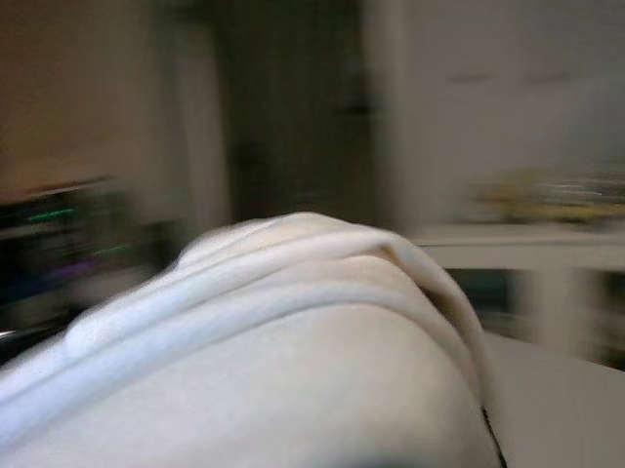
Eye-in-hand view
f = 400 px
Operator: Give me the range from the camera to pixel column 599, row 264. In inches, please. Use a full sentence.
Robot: The range from the camera to pixel column 599, row 264 is 37.7 in.
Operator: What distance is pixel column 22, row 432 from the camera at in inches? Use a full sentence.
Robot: From the lens, pixel column 22, row 432 is about 2.8 in away.
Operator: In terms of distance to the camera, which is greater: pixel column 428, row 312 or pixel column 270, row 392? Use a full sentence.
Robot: Between pixel column 428, row 312 and pixel column 270, row 392, the more distant from the lens is pixel column 428, row 312.
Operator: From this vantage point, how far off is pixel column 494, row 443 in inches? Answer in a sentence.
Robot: The distance between the camera and pixel column 494, row 443 comes out to 4.1 in.
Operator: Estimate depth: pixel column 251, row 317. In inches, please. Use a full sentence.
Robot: By my estimate, pixel column 251, row 317 is 3.3 in from the camera.
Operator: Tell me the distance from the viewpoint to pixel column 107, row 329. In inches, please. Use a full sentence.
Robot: Pixel column 107, row 329 appears at a camera distance of 3.6 in.
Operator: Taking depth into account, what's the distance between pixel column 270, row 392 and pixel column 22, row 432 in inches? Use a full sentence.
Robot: The segment joining pixel column 270, row 392 and pixel column 22, row 432 has a length of 1.8 in.
